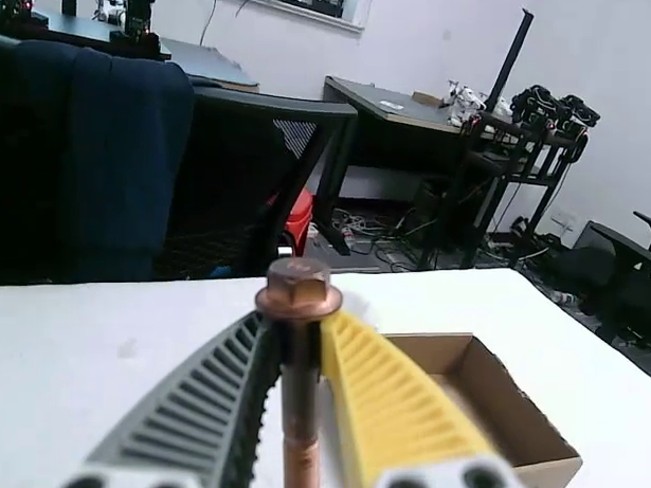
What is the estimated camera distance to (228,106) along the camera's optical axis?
1.450 ft

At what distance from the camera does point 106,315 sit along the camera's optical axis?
36.1 cm

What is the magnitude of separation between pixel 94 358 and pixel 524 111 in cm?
157.8

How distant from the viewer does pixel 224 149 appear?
19.28 inches

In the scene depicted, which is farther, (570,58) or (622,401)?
(570,58)

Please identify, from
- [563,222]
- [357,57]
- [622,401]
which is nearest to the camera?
[622,401]

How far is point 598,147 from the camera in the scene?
191.2cm

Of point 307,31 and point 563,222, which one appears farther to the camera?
point 563,222

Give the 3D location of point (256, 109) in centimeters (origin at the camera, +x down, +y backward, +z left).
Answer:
(-13.2, -46.8, 6.8)

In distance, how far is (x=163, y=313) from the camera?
0.384 meters

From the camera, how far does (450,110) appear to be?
5.797 feet

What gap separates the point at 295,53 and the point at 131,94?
1328 millimetres

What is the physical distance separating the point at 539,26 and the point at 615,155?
25.01 inches

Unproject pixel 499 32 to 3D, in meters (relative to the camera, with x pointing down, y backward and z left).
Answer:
(-0.840, -1.909, -0.688)

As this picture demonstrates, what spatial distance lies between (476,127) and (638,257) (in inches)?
24.23

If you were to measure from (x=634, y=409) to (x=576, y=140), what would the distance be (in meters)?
1.349

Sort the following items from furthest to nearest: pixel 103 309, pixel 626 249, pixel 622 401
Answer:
pixel 626 249, pixel 622 401, pixel 103 309

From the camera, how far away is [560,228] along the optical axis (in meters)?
2.065

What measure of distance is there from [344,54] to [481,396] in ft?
4.824

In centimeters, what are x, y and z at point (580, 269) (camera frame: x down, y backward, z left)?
(8.0, -155.2, -81.2)

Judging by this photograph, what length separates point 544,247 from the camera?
2.084 m

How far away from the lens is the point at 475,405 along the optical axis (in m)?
0.424

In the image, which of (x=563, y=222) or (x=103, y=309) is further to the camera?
(x=563, y=222)
